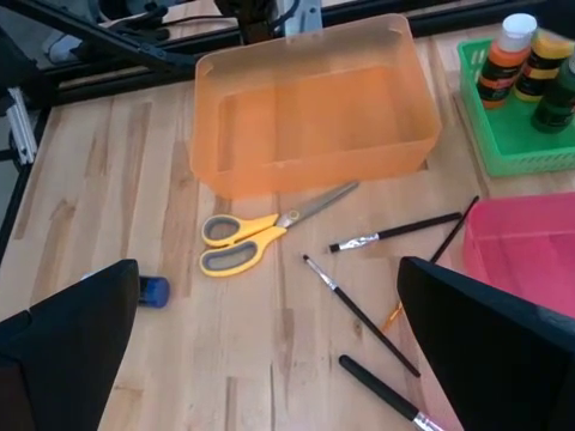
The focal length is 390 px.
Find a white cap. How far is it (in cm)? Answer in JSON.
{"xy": [519, 25], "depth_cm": 35.4}
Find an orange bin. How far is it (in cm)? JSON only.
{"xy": [316, 114], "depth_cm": 49.5}
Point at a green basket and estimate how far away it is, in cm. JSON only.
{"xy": [561, 151], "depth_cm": 34.0}
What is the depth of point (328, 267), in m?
0.402
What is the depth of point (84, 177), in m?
0.549
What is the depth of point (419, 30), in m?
0.501
